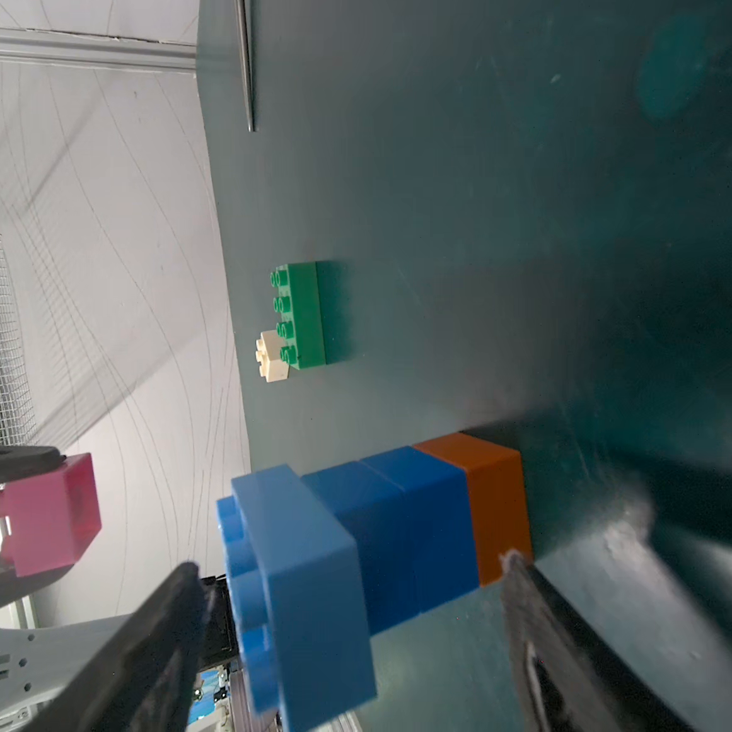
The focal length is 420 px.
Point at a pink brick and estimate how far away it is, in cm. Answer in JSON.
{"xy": [46, 517], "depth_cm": 16.8}
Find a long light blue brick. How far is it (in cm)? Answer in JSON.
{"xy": [310, 603], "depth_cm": 8.0}
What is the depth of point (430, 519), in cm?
10.8
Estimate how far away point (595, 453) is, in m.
0.099
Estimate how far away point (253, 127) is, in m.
0.389
